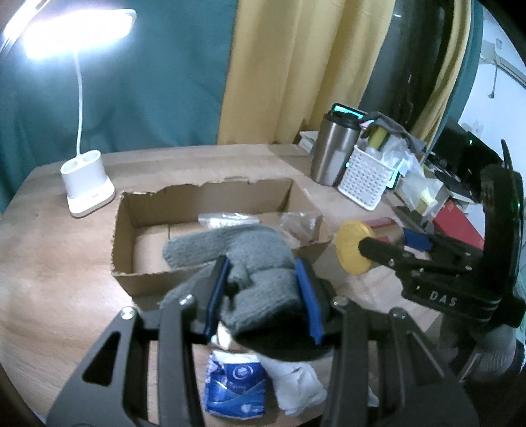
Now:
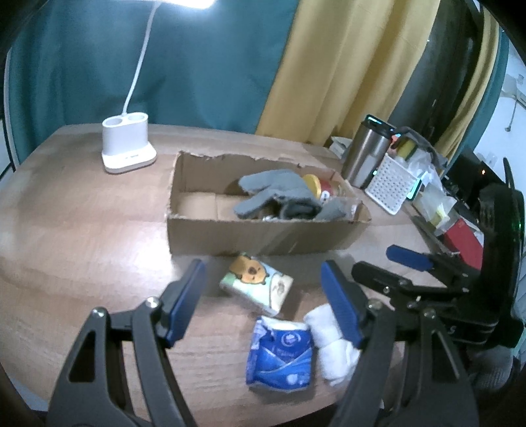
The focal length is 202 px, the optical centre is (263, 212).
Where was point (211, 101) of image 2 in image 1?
[165, 117]
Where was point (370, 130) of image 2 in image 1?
[334, 123]
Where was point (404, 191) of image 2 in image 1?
[380, 184]
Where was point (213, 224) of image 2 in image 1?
[150, 274]
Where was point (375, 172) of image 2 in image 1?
[347, 165]
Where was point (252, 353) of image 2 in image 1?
[205, 385]
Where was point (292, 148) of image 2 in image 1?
[256, 153]
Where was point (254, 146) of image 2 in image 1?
[214, 158]
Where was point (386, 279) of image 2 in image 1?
moved
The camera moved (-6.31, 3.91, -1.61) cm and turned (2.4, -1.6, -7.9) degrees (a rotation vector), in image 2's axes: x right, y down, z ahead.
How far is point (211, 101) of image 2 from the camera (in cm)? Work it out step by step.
Match in image 1: (165, 117)
Lens distortion: too large to triangulate
Depth by eye ≈ 43.6 cm
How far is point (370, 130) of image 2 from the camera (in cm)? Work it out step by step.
Match in image 1: (334, 123)
Lens distortion: too large to triangulate
Depth by eye ≈ 37.1 cm
